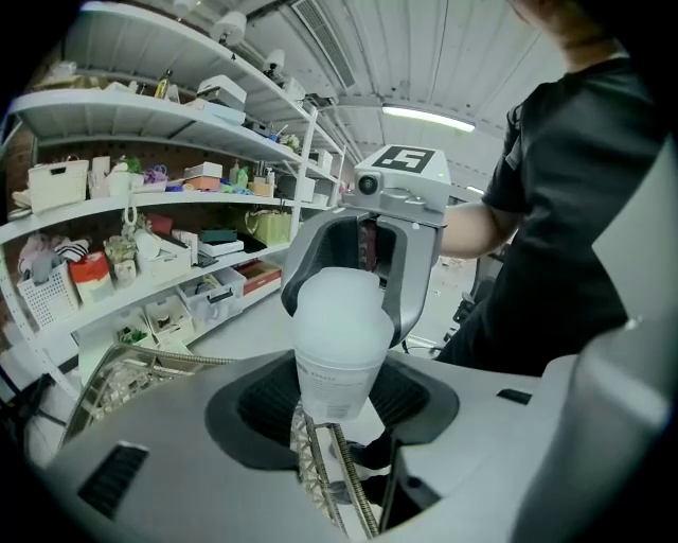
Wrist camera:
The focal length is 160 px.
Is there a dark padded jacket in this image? no
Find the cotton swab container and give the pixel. x=337, y=340
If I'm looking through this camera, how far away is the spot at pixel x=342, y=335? 0.07 meters
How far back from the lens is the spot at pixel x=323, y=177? 2.03 meters
